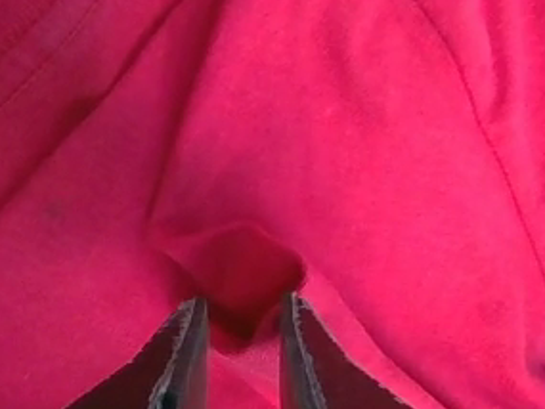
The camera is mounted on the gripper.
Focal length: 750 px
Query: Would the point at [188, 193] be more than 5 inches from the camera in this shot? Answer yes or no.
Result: yes
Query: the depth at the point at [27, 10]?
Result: 5.4 inches
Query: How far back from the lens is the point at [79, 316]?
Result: 6.4 inches
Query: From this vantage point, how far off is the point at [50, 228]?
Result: 6.0 inches
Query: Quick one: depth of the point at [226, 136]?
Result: 6.4 inches
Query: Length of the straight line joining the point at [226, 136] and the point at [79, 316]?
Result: 2.0 inches
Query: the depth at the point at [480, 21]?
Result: 7.5 inches
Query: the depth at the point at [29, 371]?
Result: 6.2 inches
